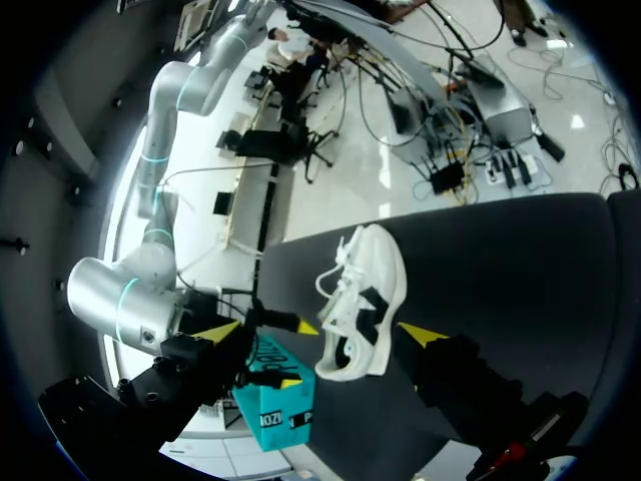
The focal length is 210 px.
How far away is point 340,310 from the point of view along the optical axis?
1.055 ft

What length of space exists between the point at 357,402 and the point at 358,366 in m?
0.157

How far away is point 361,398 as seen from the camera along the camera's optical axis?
361 mm

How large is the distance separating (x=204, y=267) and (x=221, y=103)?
2905mm

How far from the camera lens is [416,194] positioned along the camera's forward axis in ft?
3.577

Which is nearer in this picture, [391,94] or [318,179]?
[391,94]

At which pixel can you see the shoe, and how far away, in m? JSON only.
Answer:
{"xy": [363, 302], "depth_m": 0.325}

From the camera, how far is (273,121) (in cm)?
323.1

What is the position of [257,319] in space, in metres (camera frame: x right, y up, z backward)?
(-0.085, -0.098, -0.263)

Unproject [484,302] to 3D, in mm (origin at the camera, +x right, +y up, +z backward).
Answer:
(225, -78, -221)

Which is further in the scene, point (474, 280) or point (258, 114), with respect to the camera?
point (258, 114)

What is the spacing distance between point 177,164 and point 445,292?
3.548 meters

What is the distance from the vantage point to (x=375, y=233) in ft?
1.193

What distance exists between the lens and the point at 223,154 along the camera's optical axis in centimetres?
295.4

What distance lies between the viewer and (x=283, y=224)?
9.323 feet

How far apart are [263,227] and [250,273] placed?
30.21 inches

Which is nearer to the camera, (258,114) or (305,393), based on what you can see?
(305,393)

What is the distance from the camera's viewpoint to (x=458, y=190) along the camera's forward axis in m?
0.849
